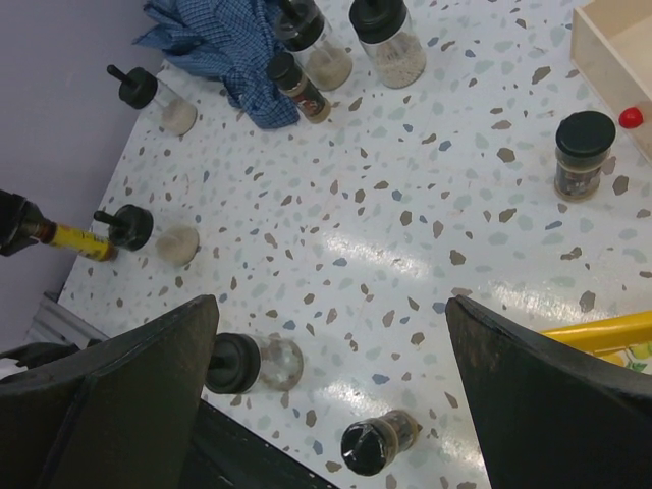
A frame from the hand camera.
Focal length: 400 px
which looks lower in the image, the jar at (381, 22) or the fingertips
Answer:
the fingertips
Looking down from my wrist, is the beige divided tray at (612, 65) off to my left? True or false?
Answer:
false
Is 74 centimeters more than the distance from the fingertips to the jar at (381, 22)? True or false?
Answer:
true
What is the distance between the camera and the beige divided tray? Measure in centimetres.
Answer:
35.8 centimeters
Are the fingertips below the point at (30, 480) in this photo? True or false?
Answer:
false
